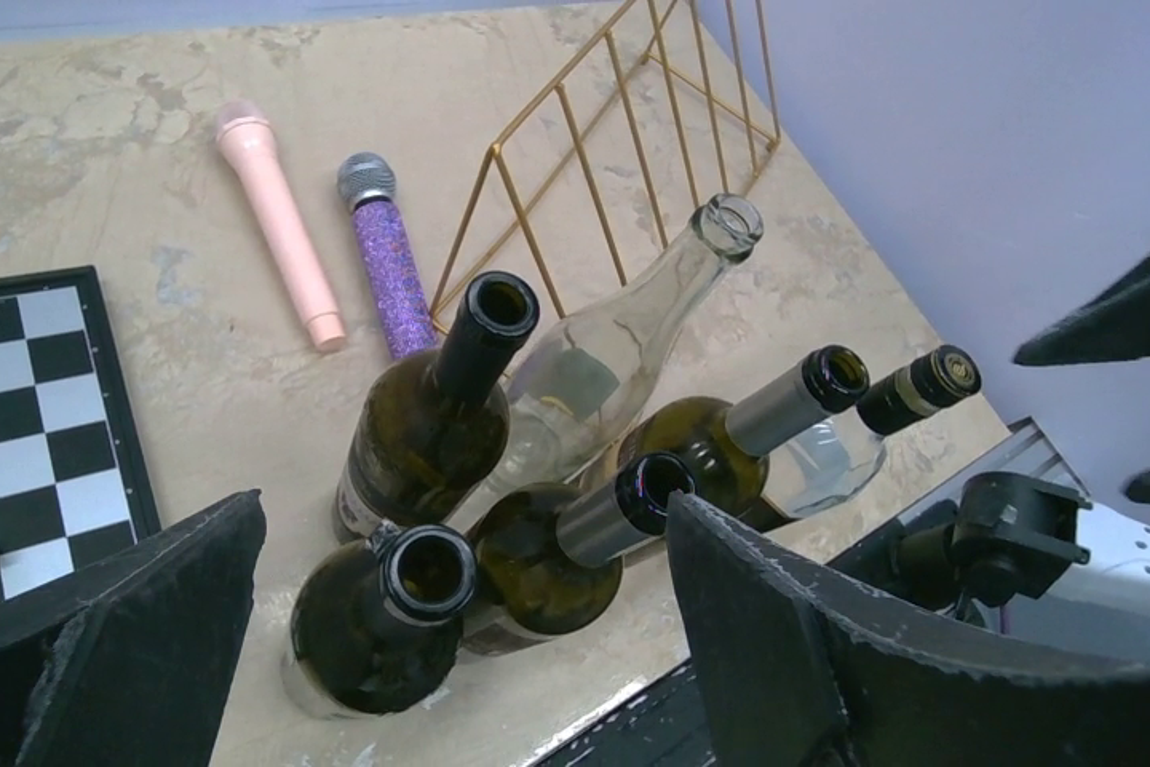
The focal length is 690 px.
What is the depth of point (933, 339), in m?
0.788
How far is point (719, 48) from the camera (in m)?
0.915
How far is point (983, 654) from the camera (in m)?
0.068
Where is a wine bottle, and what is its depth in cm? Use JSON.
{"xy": [408, 582], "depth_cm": 20.5}
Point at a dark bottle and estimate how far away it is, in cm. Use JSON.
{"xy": [722, 435], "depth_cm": 35.2}
